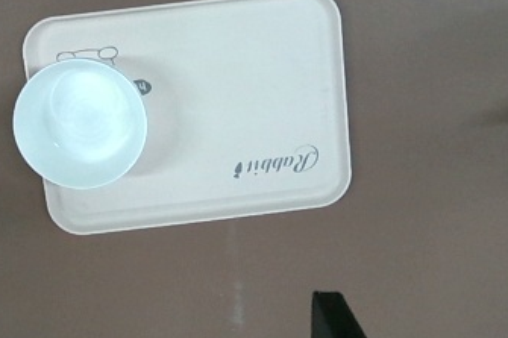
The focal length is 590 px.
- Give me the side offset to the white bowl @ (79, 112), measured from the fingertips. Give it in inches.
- Something like 3 inches to the left.
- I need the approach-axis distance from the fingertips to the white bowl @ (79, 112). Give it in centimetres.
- It's 40 centimetres.
